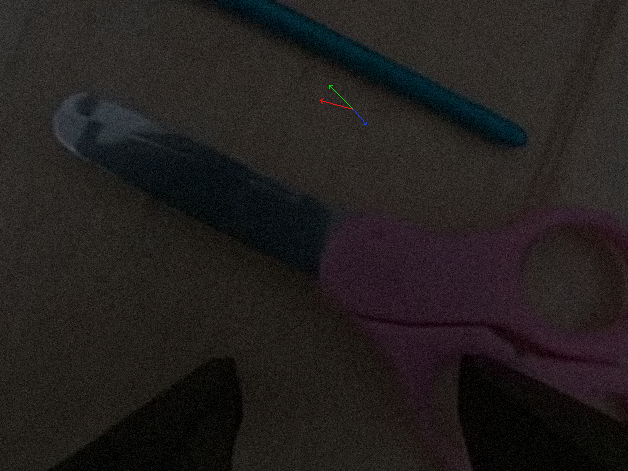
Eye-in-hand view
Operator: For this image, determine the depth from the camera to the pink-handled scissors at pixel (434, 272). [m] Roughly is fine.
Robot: 0.11 m
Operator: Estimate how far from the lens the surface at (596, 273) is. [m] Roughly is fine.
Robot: 0.12 m
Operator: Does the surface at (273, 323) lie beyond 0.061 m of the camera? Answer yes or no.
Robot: yes
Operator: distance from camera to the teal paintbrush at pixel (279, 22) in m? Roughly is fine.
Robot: 0.11 m
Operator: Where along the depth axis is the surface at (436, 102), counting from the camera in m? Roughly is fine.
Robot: 0.11 m
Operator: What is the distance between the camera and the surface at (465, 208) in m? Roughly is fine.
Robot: 0.12 m
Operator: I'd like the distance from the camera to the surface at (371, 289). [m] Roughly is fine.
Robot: 0.11 m
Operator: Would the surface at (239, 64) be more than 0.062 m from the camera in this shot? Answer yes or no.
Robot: yes
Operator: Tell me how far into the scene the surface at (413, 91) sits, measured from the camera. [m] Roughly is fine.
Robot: 0.11 m
